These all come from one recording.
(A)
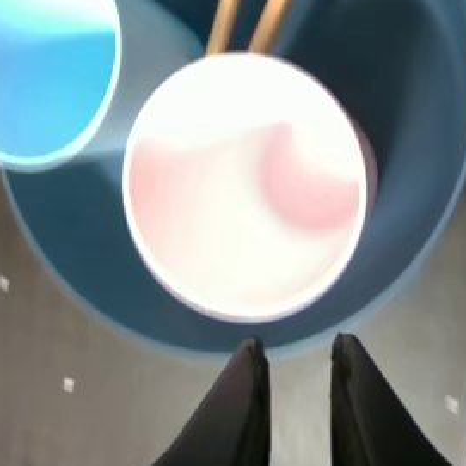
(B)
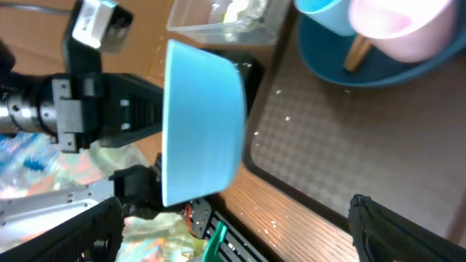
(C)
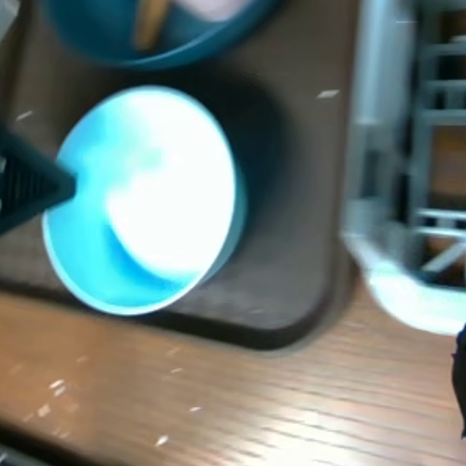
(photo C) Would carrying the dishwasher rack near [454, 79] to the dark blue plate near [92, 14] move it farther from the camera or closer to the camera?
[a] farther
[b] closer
a
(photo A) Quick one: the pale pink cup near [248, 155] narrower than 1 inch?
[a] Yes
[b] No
b
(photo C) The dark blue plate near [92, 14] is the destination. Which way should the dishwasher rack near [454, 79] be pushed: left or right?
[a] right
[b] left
b
